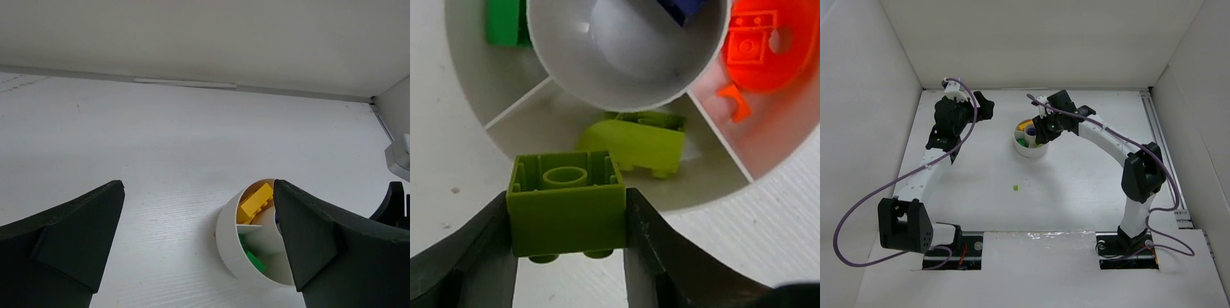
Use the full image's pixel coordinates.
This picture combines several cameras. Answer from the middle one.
Operator: How far does the lime brick at (565, 203) lie from the point of view of this shot?
Robot: 124 mm.
Operator: Could you estimate how far the white dish at (471, 59) is from the camera?
Robot: 193 mm.
Operator: open gripper how much for the lime brick at (565, 203)?
Robot: 32 mm.
